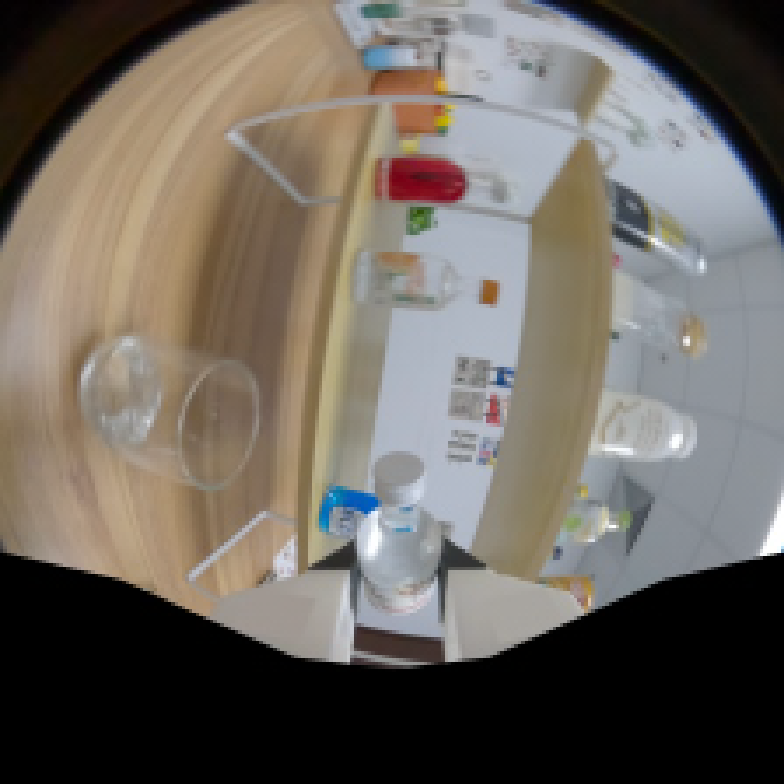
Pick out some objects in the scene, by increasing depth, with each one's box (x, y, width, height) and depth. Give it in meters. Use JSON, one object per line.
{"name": "clear drinking glass", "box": [80, 336, 179, 154], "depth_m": 0.096}
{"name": "red bottle", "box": [374, 158, 95, 45], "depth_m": 0.176}
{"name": "wooden shelf", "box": [472, 140, 140, 441], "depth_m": 0.197}
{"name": "light blue bottle", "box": [318, 486, 60, 53], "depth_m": 0.207}
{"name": "wooden shelf", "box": [298, 105, 108, 465], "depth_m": 0.227}

